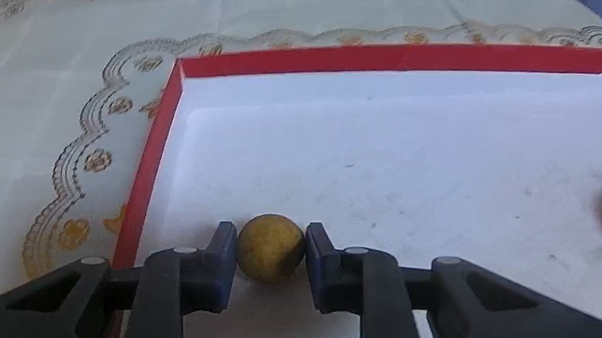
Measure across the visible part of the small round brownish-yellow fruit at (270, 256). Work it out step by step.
Real size ≈ 2.6 cm
Endpoints: (270, 214), (270, 283)
Apparent size = 283 − 214 = 69 px
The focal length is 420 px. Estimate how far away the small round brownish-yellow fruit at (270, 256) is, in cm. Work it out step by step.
Depth = focal length × real size / apparent size = 420 × 2.6 / 69 = 15.8 cm
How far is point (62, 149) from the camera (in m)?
0.237
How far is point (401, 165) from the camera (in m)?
0.209
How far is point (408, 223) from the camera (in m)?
0.182
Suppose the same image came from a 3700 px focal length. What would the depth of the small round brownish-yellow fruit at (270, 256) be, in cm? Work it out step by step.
Depth = focal length × real size / apparent size = 3700 × 2.6 / 69 = 139.4 cm
